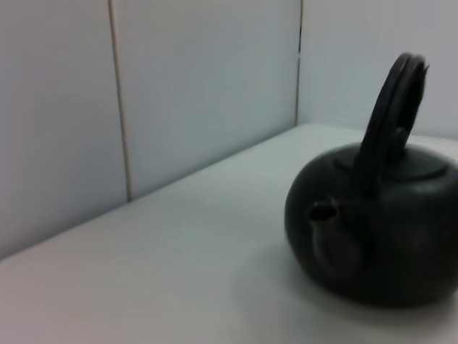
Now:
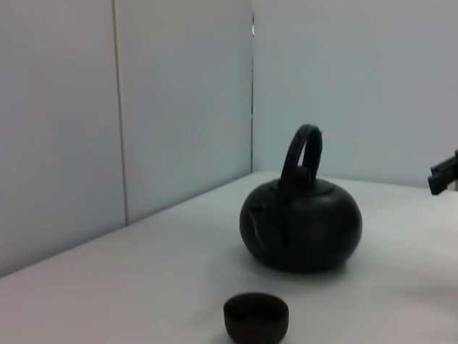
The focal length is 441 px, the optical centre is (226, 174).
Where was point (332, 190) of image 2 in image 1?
[445, 171]
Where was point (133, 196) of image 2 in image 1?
[134, 163]
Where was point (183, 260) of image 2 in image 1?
[198, 267]
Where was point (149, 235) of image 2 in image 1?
[155, 219]
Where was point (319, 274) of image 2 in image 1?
[416, 307]
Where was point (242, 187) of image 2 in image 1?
[284, 146]
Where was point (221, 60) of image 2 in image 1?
out of view
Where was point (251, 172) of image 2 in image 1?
[296, 124]
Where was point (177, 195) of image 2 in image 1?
[198, 159]
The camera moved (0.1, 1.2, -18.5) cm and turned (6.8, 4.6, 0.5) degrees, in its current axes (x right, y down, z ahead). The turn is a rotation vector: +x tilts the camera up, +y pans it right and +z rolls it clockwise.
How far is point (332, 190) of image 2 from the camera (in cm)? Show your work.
In image 1: (445, 171)
Lens distortion: small
With the camera's turn undone = (445, 171) rotated by (-6.8, -4.6, -0.5) degrees = (404, 221)
Disparity in x = 404 - 332 = 72 px
Pixels from centre = 404 - 226 = 178 px
Depth = (focal length * move right - pixels from centre * move ahead) / disparity = (441 * 0.1 - 178 * (-18.5)) / 72 = (44.1 - (-3293)) / 72 = 3337.1 / 72 = 46.3 cm
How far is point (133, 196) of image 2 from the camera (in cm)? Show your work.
In image 1: (134, 163)
Lens distortion: small
With the camera's turn undone = (134, 163) rotated by (-6.8, -4.6, -0.5) degrees = (96, 217)
Disparity in x = 96 - 133 = -37 px
Pixels from centre = 96 - 226 = -130 px
Depth = (focal length * move right - pixels from centre * move ahead) / disparity = (441 * 0.1 - (-130) * (-18.5)) / (-37) = (44.1 - 2405) / (-37) = -2360.9 / (-37) = 63.8 cm
